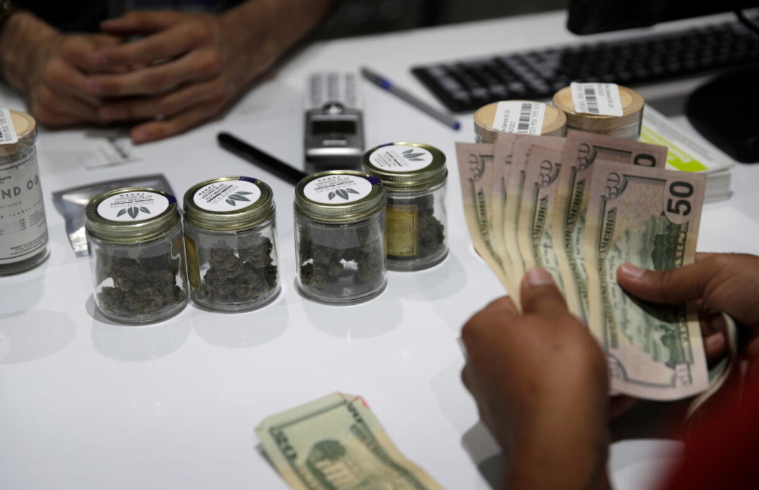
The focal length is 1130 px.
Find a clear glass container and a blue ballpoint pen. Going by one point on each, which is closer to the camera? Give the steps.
Clear glass container: at (137, 254), depth ≈ 71.1 cm
Blue ballpoint pen: at (409, 98), depth ≈ 103.0 cm
Depths: 71.1 < 103.0
Answer: clear glass container
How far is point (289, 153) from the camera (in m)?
0.946
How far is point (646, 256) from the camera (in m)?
0.725
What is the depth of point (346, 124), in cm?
94.6
